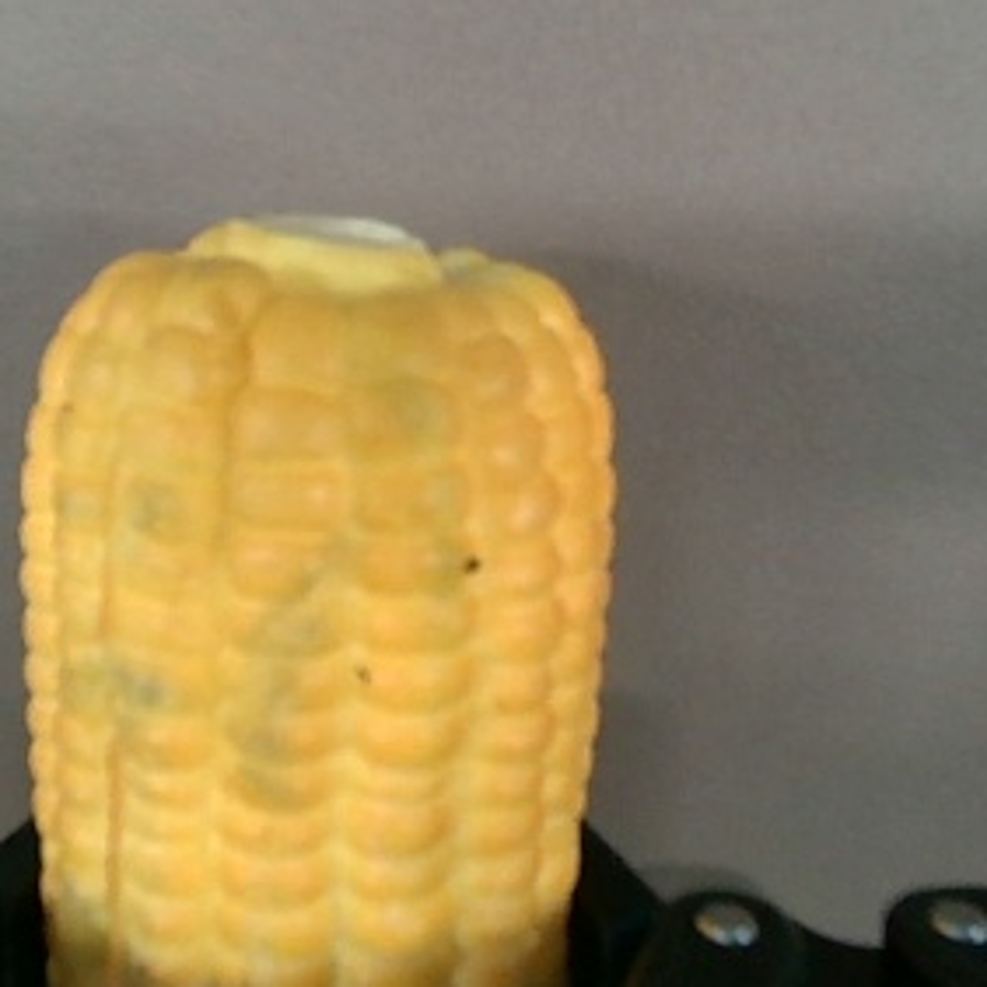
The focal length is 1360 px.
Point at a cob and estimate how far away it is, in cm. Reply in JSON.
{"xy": [323, 470], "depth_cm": 10.3}
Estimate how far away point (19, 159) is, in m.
0.16
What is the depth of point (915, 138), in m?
0.15
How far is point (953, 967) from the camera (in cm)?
9.5
